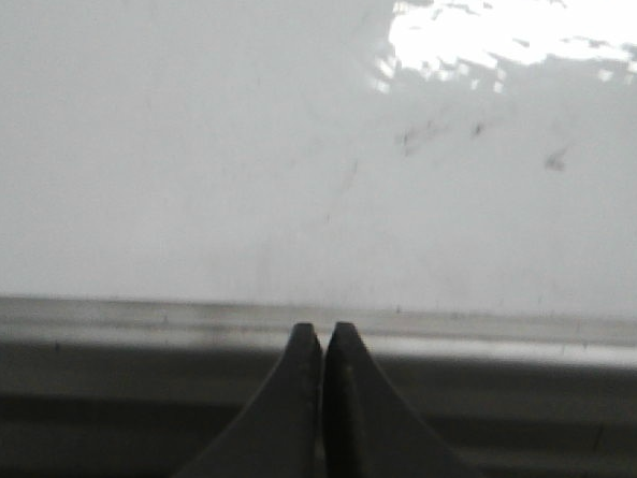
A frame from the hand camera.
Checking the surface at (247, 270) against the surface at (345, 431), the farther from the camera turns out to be the surface at (247, 270).
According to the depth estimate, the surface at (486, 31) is 22.8 cm from the camera.
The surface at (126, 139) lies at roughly 23.4 cm from the camera.
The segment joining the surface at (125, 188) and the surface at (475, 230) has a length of 15.0 cm.
